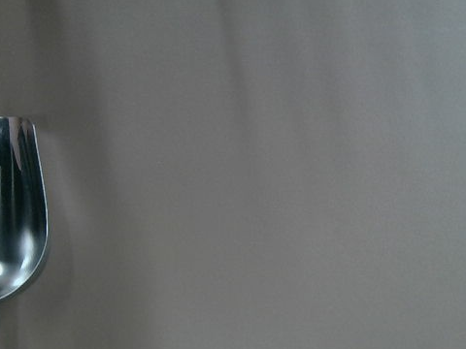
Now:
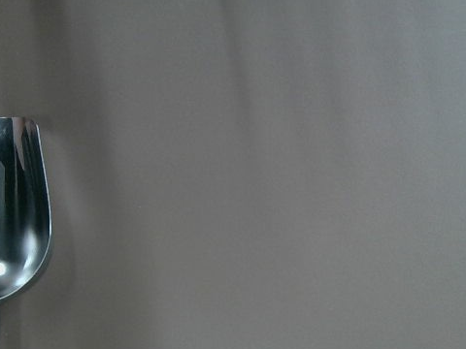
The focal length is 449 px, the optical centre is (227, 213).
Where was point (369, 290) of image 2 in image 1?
[367, 289]
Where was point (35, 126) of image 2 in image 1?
[31, 126]
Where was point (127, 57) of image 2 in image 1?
[124, 56]
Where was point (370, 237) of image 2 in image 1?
[368, 236]
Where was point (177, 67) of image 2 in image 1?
[174, 66]
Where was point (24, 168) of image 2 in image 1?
[21, 168]
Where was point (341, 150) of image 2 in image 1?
[339, 149]
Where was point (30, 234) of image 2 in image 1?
[27, 234]
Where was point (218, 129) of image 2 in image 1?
[216, 128]
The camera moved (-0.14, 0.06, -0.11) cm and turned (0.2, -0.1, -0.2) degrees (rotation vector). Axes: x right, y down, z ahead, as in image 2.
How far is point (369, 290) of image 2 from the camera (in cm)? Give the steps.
Same point in image 1: (367, 289)
Lens distortion: small
Without the rotation = (367, 289) rotated by (-0.2, 0.1, 0.2) degrees = (368, 291)
Disparity in x = 368 - 369 = -1 px, too small to triangulate
Depth by eye ≈ 36.3 cm
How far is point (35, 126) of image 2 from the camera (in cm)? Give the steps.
Same point in image 1: (31, 126)
Lens distortion: small
Without the rotation = (31, 126) rotated by (-0.2, 0.1, 0.2) degrees = (32, 127)
Disparity in x = 32 - 35 = -3 px, too small to triangulate
Depth by eye ≈ 35.3 cm
